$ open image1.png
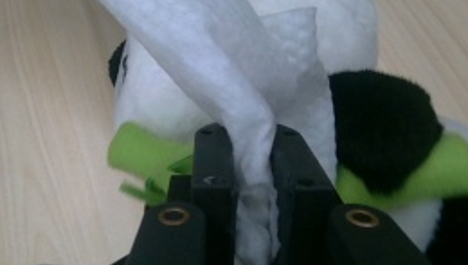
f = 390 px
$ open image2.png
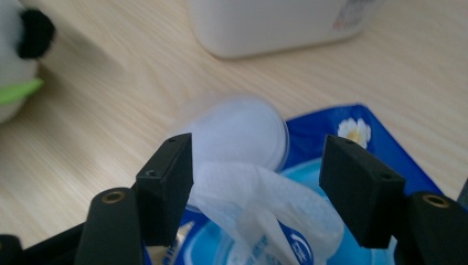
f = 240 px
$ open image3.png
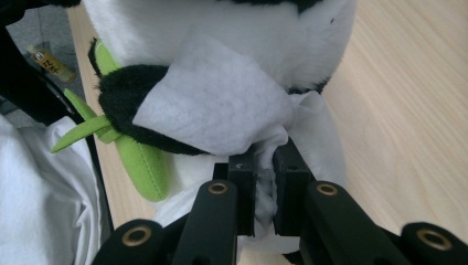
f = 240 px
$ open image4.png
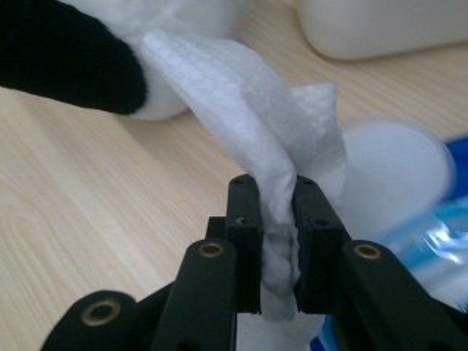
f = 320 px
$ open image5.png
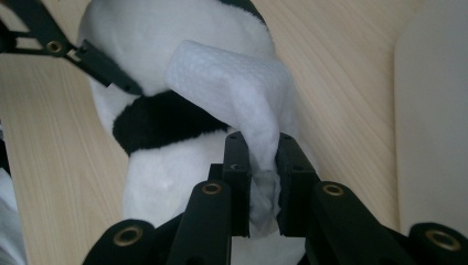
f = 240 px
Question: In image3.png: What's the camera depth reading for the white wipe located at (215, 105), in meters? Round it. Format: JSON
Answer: {"estimate_m": 0.09}

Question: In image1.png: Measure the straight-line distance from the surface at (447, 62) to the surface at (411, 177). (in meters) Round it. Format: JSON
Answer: {"estimate_m": 0.20}

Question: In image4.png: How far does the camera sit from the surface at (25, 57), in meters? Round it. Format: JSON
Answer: {"estimate_m": 0.13}

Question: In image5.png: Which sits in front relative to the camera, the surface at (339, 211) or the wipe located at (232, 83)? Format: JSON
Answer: {"estimate": "surface at (339, 211)"}

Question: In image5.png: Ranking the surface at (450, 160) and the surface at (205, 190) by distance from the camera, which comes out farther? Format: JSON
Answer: {"estimate": "surface at (450, 160)"}

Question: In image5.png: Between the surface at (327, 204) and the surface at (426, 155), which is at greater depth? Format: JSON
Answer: {"estimate": "surface at (426, 155)"}

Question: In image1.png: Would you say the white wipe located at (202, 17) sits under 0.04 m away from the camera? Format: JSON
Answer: {"estimate": false}

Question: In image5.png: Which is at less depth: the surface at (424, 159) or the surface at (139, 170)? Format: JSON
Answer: {"estimate": "surface at (139, 170)"}

